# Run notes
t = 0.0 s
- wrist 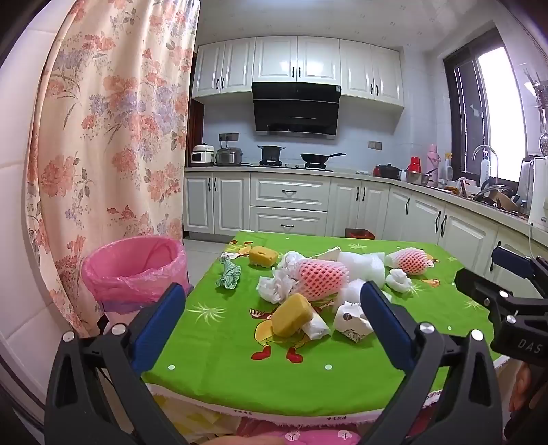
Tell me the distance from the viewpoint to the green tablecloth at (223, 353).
26 cm

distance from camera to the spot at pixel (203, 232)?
215 cm

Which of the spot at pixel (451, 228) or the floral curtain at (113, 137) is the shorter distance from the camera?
the floral curtain at (113, 137)

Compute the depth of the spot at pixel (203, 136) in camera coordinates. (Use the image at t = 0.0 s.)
240 cm

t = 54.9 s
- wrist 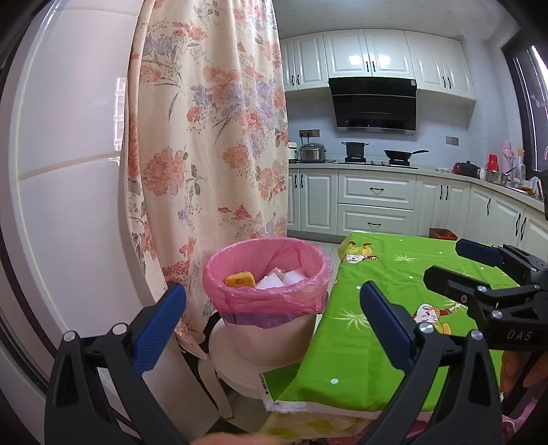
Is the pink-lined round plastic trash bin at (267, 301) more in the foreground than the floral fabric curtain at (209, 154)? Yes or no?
yes

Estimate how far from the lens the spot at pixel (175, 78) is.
32 cm

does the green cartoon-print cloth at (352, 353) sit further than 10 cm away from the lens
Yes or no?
yes

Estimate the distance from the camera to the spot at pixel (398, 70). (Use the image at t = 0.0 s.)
153 cm

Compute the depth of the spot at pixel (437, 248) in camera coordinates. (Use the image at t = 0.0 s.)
63 cm

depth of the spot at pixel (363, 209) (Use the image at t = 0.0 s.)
183 cm

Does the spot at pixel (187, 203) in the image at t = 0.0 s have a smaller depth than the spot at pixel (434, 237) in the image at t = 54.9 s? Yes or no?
no

